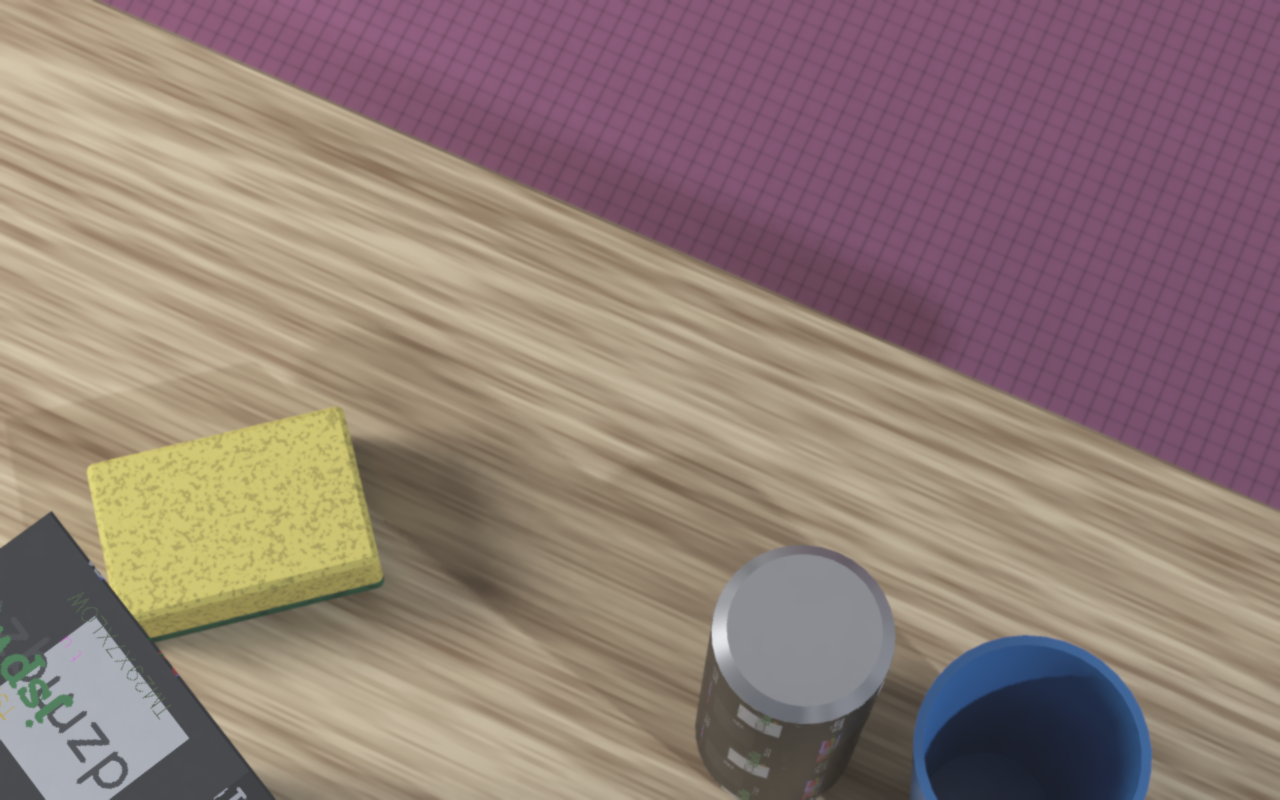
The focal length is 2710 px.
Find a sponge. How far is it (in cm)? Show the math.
Position in the image: (236, 525)
Edge pixels: (104, 557), (364, 496)
Apparent size = √((364 − 104)² + (557 − 496)²) = 267 px
True size ≈ 8.7 cm
Distance from the camera = focal length × true size / apparent size = 2710 × 8.7 / 267 = 88.3 cm
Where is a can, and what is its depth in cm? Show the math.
Position in the image: (791, 673)
Edge pixels: (706, 660), (879, 690)
Apparent size = √((879 − 706)² + (690 − 660)²) = 176 px
True size ≈ 5.1 cm
Distance from the camera = focal length × true size / apparent size = 2710 × 5.1 / 176 = 78.5 cm
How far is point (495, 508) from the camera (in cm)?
92.7
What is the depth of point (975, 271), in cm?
182.0
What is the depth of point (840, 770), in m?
0.871
